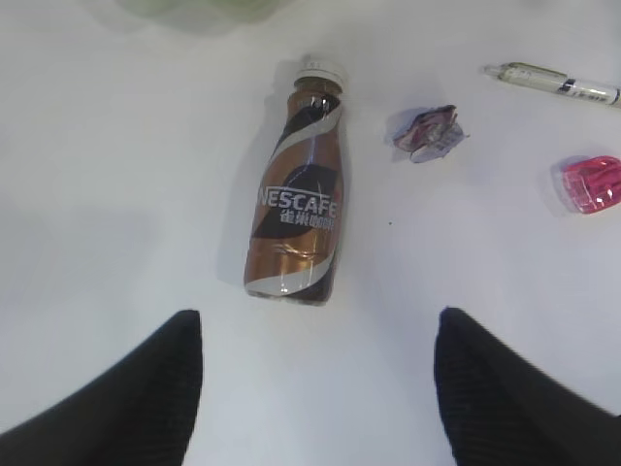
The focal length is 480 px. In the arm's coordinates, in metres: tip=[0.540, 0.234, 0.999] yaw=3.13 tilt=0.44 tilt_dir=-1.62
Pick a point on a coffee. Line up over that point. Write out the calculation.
Coffee: at (299, 217)
Where the gripper would land: (310, 289)
Gap right in the image ≈ -0.007 m
Gap up in the image ≈ 0.043 m
Image right, in the arm's axes = (cos(yaw), sin(yaw)) = (cos(3.13), sin(3.13)) = (-1.000, 0.012)
Image up, in the arm's axes = (-sin(yaw), cos(yaw)) = (-0.012, -1.000)
Move = gap right · image right + gap up · image up = -0.007 · (-1.000, 0.012) + 0.043 · (-0.012, -1.000) = (0.006, -0.043) m
New position = tip + move = (0.540, 0.234) + (0.006, -0.043) = (0.546, 0.191) m
Distance to move = √(0.006² + (-0.043)²) = 0.043 m
Lined up before moving (within 0.02 m)? 0.043 ≥ 0.02, so no
